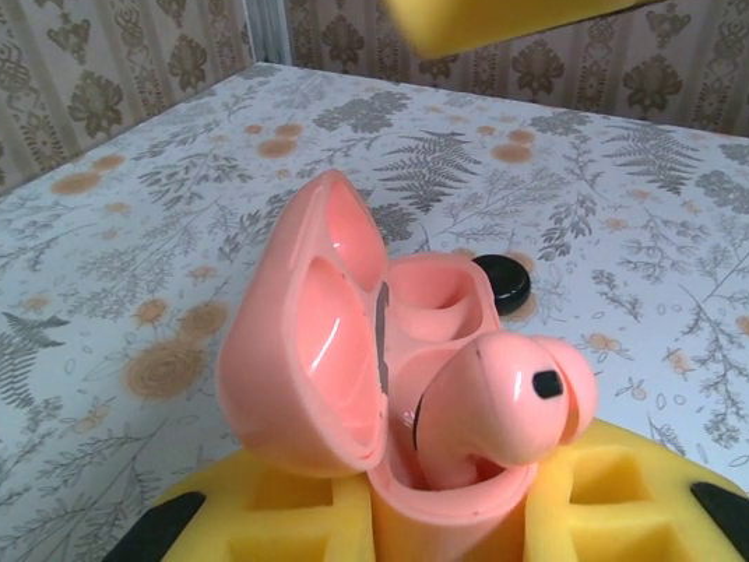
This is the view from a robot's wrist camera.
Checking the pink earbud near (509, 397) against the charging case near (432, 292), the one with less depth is the pink earbud.
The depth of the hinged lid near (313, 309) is 6 centimetres.
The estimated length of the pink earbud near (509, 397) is 2 centimetres.
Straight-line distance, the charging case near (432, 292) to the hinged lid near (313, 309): 4 centimetres.
